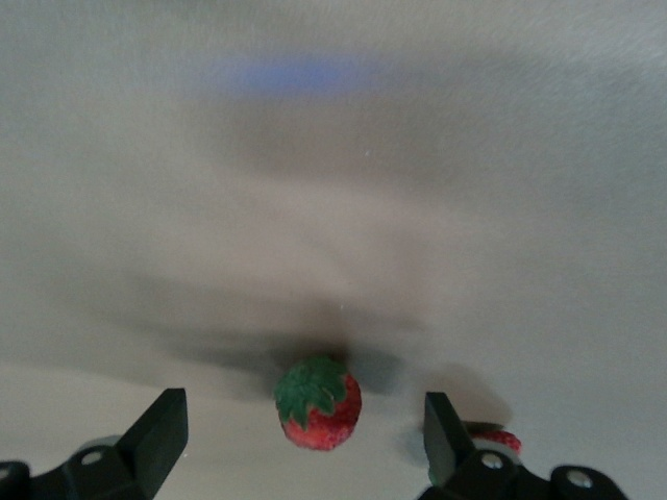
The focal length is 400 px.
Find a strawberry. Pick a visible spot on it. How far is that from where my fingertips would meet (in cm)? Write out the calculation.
Where the fingertips would meet: at (309, 398), depth ~ 16.4 cm
Strawberry: at (318, 396), depth ~ 13.8 cm
Ahead = object depth - fingertip depth = 13.8 - 16.4 = -2.6 cm
Right of the fingertips ~ 0.5 cm
Down from the fingertips ~ -1.0 cm
Straight-line distance = sqrt(ahead**2 + right**2 + down**2) = sqrt((-2.6)**2 + 0.5**2 + (-1.0)**2) = 2.8 cm
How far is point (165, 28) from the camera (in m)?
0.10
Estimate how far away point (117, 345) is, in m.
0.16
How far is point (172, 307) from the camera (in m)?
0.15
